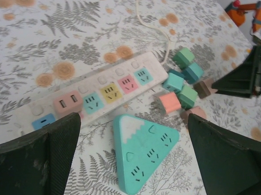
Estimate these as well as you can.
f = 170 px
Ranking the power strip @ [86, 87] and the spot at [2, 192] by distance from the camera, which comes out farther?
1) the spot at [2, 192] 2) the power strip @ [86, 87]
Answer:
2
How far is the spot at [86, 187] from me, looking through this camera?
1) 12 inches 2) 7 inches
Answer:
1
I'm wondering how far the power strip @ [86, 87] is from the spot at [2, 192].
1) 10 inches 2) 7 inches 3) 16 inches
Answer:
1
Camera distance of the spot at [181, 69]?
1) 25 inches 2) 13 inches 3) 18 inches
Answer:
3
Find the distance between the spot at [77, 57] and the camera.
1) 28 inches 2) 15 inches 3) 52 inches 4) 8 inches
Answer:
2
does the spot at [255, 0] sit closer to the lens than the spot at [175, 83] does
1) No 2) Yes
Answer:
1
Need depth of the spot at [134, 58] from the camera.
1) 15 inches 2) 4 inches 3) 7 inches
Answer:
1
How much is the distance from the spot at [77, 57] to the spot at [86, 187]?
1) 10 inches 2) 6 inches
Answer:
1
